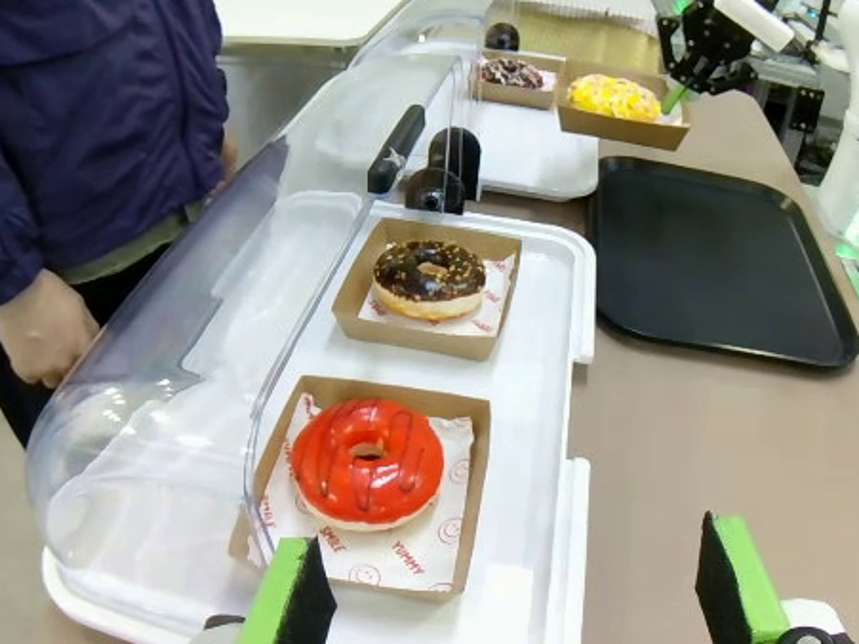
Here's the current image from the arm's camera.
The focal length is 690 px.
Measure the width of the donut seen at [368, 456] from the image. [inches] about 3.6 in
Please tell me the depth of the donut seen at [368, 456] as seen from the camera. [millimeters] about 413 mm
